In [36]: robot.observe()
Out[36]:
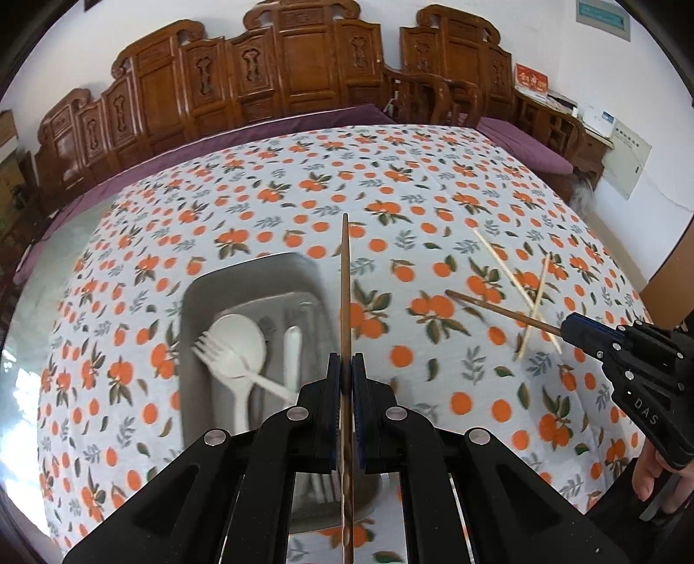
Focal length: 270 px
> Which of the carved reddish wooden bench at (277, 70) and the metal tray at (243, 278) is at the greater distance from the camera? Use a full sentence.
Of the carved reddish wooden bench at (277, 70) and the metal tray at (243, 278), the more distant from the viewpoint is the carved reddish wooden bench.
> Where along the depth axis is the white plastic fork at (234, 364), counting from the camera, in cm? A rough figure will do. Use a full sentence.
The camera sees the white plastic fork at (234, 364) at a depth of 21 centimeters.
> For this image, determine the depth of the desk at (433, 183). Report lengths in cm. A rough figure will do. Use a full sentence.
The desk at (433, 183) is at a depth of 39 centimeters.
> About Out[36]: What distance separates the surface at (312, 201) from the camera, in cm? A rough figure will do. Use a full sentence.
The surface at (312, 201) is at a depth of 36 centimeters.
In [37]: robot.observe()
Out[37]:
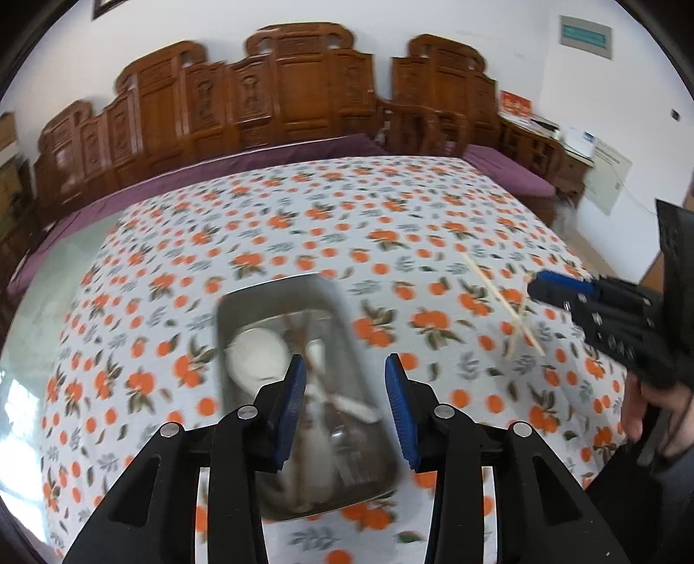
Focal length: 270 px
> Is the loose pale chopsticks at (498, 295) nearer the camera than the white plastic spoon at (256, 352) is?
no
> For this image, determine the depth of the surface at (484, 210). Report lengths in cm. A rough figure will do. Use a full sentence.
The distance between the lens and the surface at (484, 210) is 49 centimeters.
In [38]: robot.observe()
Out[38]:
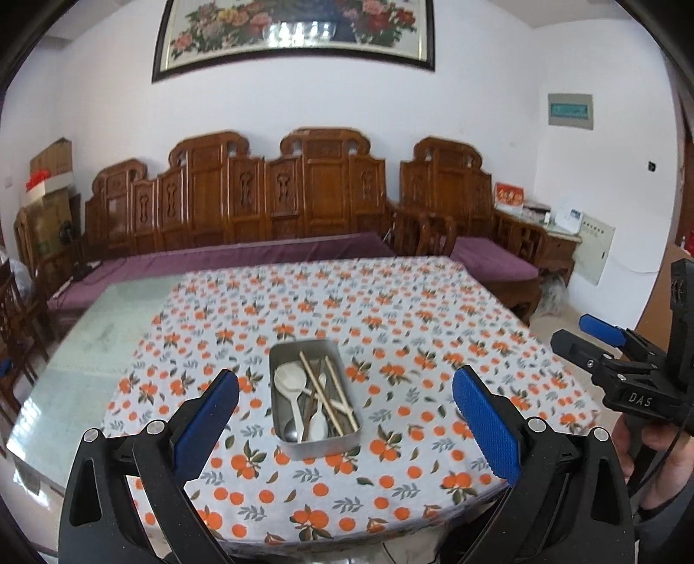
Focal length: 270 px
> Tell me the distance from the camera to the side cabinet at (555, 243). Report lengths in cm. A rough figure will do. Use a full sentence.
Looking through the camera, the side cabinet at (555, 243) is about 132 centimeters away.
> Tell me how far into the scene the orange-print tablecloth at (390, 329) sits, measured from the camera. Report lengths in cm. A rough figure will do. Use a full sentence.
From the look of it, the orange-print tablecloth at (390, 329) is 60 centimeters from the camera.
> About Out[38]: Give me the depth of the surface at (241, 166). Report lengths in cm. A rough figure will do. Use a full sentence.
Relative to the camera, the surface at (241, 166) sits at a depth of 133 centimeters.
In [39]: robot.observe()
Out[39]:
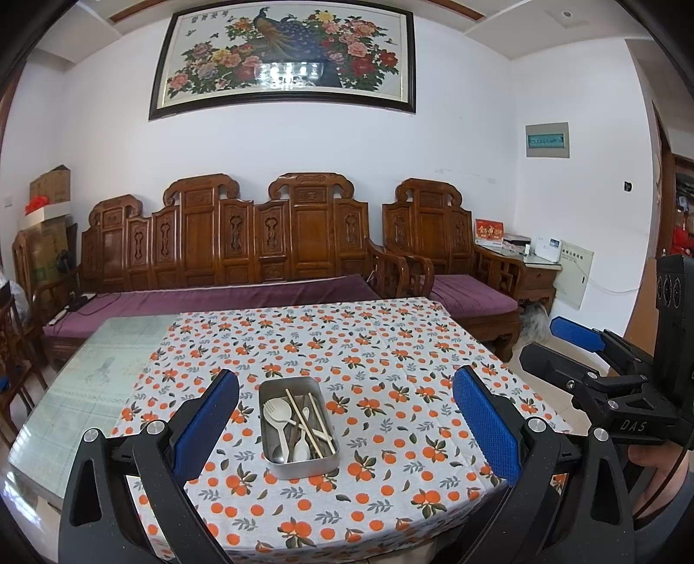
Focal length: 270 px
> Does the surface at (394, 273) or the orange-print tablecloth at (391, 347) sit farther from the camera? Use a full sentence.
Between the surface at (394, 273) and the orange-print tablecloth at (391, 347), the greater distance from the camera belongs to the surface at (394, 273).
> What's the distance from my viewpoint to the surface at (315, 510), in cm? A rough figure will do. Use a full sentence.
In this image, the depth of the surface at (315, 510) is roughly 30 centimeters.
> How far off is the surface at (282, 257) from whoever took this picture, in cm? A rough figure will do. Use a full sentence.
The surface at (282, 257) is at a depth of 156 centimeters.
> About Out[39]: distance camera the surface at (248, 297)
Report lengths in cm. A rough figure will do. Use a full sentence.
In camera coordinates, the surface at (248, 297) has a depth of 132 centimeters.
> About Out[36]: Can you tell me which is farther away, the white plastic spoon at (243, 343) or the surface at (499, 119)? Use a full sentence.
Between the surface at (499, 119) and the white plastic spoon at (243, 343), the one that lies farther from the camera is the surface at (499, 119).
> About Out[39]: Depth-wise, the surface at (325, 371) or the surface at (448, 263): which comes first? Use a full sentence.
For the surface at (325, 371) versus the surface at (448, 263), closer to the camera is the surface at (325, 371).
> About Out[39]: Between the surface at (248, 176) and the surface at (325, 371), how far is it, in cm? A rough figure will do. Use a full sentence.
The distance of the surface at (325, 371) from the surface at (248, 176) is about 135 centimeters.
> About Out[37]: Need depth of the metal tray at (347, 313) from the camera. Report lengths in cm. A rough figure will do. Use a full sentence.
From the lens, the metal tray at (347, 313) is about 30 centimeters away.
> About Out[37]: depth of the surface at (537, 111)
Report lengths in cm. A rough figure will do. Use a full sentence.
The distance from the camera to the surface at (537, 111) is 122 centimeters.
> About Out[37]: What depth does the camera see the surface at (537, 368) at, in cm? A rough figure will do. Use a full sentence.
Along the camera's viewing axis, the surface at (537, 368) is 25 centimeters out.
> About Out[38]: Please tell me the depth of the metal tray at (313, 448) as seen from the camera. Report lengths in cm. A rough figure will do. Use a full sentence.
The metal tray at (313, 448) sits 32 centimeters from the camera.
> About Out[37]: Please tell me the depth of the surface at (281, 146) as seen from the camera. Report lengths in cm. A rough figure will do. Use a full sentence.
The surface at (281, 146) appears at a camera distance of 104 centimeters.
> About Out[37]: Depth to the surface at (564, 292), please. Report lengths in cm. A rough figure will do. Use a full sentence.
Measured from the camera, the surface at (564, 292) is 15 centimeters away.
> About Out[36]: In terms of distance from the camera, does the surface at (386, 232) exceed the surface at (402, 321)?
yes
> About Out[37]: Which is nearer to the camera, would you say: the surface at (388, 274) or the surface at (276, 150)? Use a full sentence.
In the depth comparison of the surface at (388, 274) and the surface at (276, 150), the closer one is the surface at (388, 274).
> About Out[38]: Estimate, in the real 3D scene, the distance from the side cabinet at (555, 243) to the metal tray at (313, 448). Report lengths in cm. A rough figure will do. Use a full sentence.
A straight line from the side cabinet at (555, 243) to the metal tray at (313, 448) would be 181 centimeters long.
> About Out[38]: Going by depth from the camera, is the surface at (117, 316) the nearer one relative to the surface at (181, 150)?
yes
